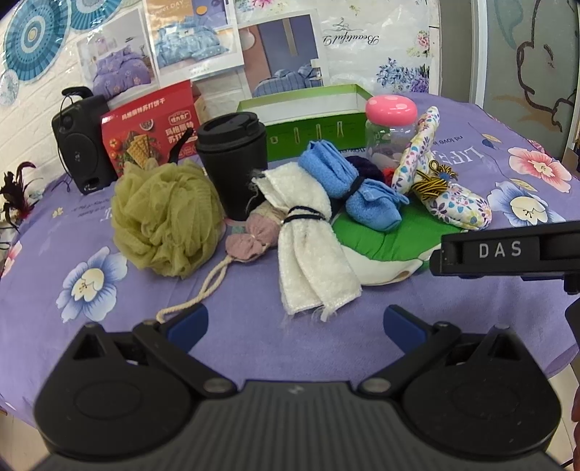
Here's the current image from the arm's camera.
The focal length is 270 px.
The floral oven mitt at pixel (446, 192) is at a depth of 265 mm.
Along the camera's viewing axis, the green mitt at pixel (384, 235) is 270 mm out.
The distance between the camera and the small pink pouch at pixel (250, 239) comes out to 277 mm.
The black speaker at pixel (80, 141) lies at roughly 424 mm from the camera.
